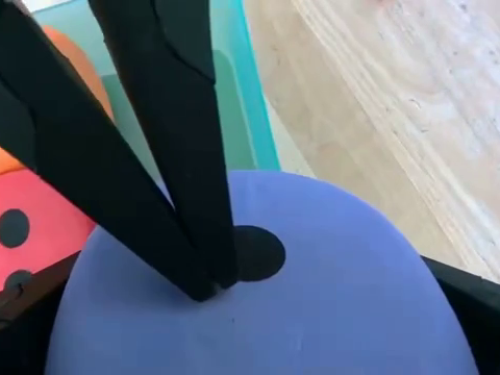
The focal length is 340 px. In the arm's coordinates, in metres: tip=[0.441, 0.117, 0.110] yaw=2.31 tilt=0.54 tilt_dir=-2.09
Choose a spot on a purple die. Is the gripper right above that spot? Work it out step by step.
Purple die: at (286, 281)
Going straight down, the gripper lands at: (237, 249)
Gap right in the picture ≈ 0.014 m
Gap up in the picture ≈ -0.006 m
Picture right, in the arm's axes = (cos(yaw), sin(yaw)) = (cos(2.31), sin(2.31)) = (-0.674, 0.739)
Picture up, in the arm's axes = (-sin(yaw), cos(yaw)) = (-0.739, -0.674)
Move = gap right * picture right + gap up * picture up = 0.014 * (-0.674, 0.739) + (-0.006) * (-0.739, -0.674) = (-0.005, 0.014) m
New position = tip + move = (0.441, 0.117) + (-0.005, 0.014) = (0.436, 0.131) m
Distance to move = sqrt((-0.005)^2 + 0.014^2) = 0.015 m
Lined up (within 0.02 m)? 0.015 < 0.02, so yes
